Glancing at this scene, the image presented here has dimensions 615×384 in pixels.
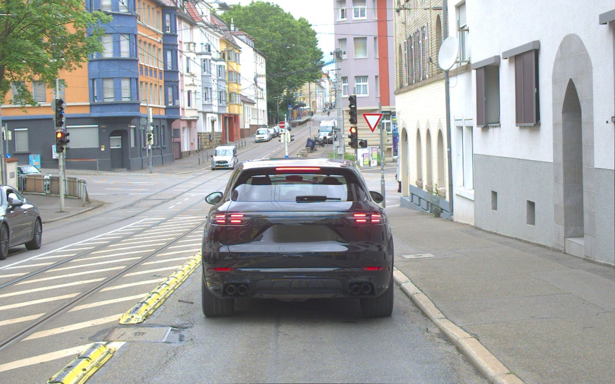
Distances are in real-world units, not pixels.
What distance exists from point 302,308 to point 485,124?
46.5ft

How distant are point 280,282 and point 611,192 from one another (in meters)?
5.99

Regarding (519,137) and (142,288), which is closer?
(142,288)

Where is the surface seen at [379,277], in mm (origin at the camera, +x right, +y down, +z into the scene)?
(716, 857, 10568)

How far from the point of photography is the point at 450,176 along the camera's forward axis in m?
31.8

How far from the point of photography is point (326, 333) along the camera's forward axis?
10772 millimetres

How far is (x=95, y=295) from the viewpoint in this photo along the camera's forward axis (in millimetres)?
14528

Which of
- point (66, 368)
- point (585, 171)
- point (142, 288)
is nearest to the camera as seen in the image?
point (66, 368)

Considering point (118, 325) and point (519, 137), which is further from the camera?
point (519, 137)

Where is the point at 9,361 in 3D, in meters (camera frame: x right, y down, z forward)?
(-2.53, 1.47, 9.37)

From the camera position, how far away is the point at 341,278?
10.4m

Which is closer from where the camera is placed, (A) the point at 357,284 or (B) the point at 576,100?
(A) the point at 357,284

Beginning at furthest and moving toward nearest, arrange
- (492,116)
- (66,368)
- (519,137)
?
(492,116) > (519,137) > (66,368)

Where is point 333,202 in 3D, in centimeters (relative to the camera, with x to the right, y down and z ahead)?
(27, 14, 1065)

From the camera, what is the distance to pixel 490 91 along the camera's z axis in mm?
22559

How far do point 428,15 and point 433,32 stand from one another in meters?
1.44

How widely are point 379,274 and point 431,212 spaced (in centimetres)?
2531

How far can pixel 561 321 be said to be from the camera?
10660 mm

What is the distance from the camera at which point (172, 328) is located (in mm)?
11167

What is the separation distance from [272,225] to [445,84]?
2141 centimetres

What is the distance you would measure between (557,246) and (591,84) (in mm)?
3350

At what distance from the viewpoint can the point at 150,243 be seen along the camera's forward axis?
26.4 metres

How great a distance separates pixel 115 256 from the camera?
22.0 m
